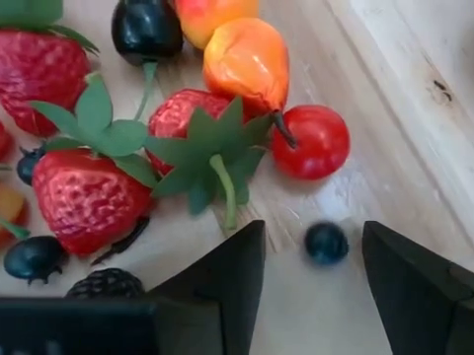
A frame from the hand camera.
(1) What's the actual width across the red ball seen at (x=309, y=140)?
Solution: 2.5cm.
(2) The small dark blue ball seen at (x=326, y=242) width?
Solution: 1.4cm.
